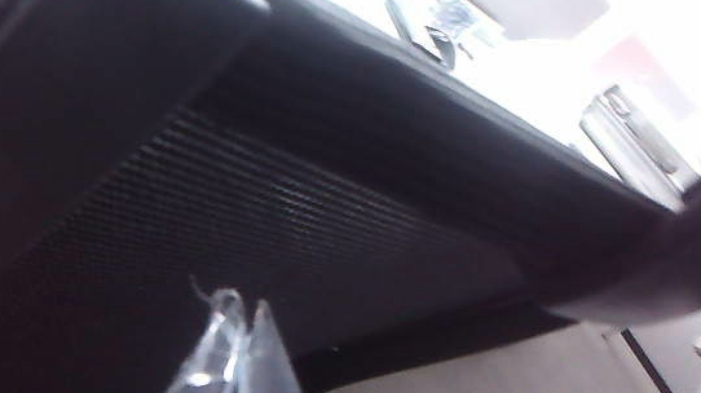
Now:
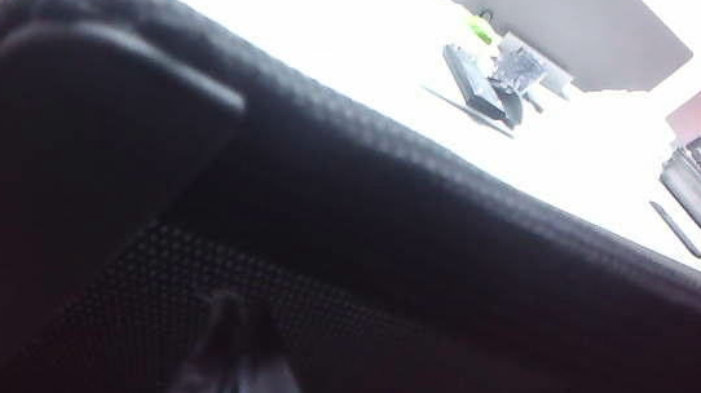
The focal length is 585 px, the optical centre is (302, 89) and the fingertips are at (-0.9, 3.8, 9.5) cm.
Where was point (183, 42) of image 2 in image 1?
out of view
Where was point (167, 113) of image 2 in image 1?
[199, 11]
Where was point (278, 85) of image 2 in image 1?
out of view
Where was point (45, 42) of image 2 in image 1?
out of view
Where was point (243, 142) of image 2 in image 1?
[263, 41]
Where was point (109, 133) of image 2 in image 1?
[148, 28]
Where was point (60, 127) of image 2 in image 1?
[107, 22]
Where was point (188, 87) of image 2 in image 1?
out of view
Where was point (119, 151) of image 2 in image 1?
[155, 44]
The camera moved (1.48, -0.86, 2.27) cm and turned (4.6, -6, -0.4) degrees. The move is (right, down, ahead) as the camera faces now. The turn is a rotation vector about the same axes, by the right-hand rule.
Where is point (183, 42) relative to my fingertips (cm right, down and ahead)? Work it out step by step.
In image 1: out of view, so can't triangulate
Depth ≈ 8.5 cm
Right of the camera = (x − centre x) × depth ÷ focal length = (183 − 302) × 8.5 ÷ 585 = -1.7 cm
Down from the camera = (y − centre y) × depth ÷ focal length = (42 − 89) × 8.5 ÷ 585 = -0.7 cm
From the fingertips = (right, down, depth) − fingertips = (-1.7, -0.7, 8.5) − (-0.9, 3.8, 9.5) = (-0.8, -4.5, -1.0) cm
Would the fingertips close on that exact spot? no
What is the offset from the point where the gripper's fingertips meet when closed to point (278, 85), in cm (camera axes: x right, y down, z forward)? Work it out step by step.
In image 1: out of view, so can't triangulate
Depth ≈ 9.0 cm
Right of the camera = (x − centre x) × depth ÷ focal length = (278 − 302) × 9.0 ÷ 585 = -0.4 cm
Down from the camera = (y − centre y) × depth ÷ focal length = (85 − 89) × 9.0 ÷ 585 = -0.1 cm
From the fingertips = (right, down, depth) − fingertips = (-0.4, -0.1, 9.0) − (-0.9, 3.8, 9.5) = (0.5, -3.9, -0.5) cm
Would the fingertips close on that exact spot? no
